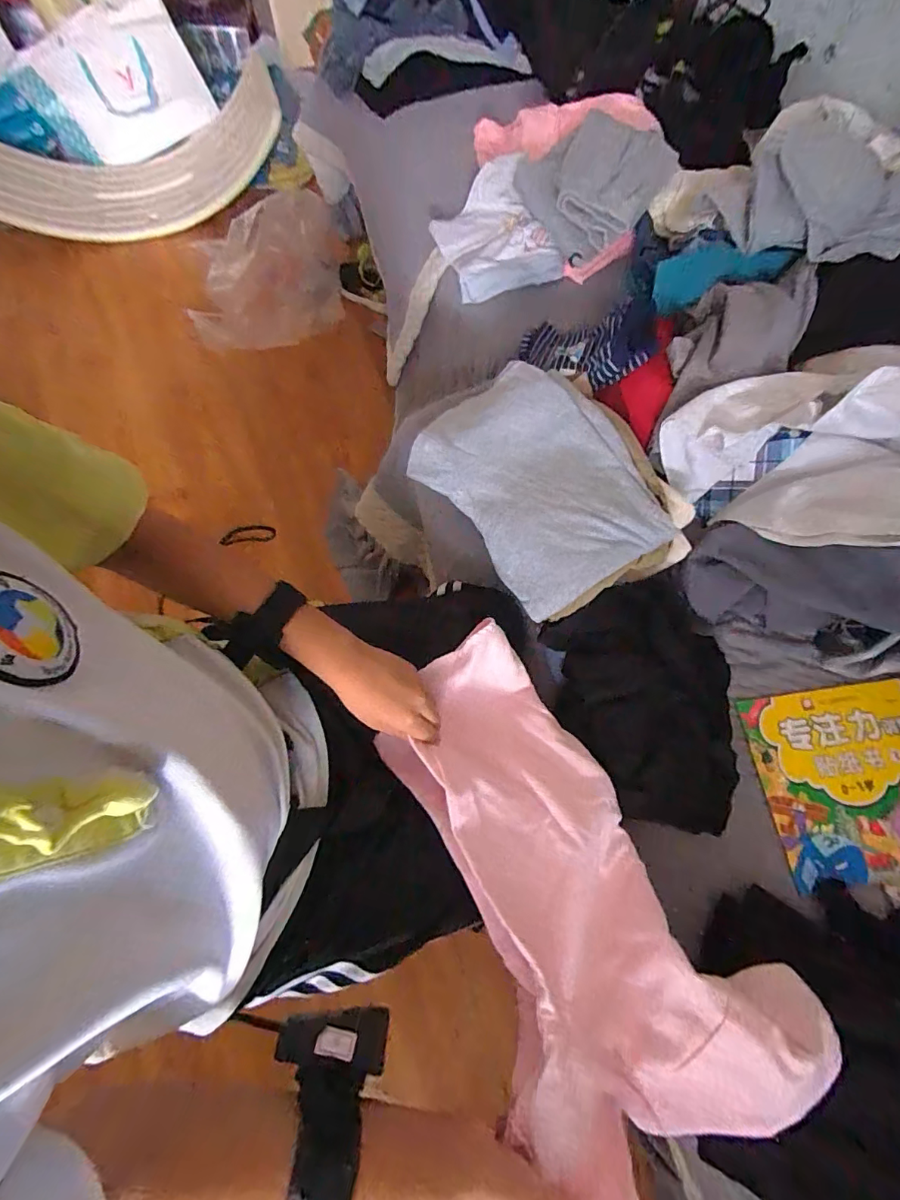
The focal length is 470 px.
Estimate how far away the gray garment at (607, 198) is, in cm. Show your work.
Edges: (536, 220), (661, 133)
Real size ~ 22.7 cm
Size in pixels = sqrt((661 - 536)**2 + (220 - 133)**2) = 152 px
Distance = focal length * real size / size in pixels = 470 * 22.7 / 152 = 70.2 cm
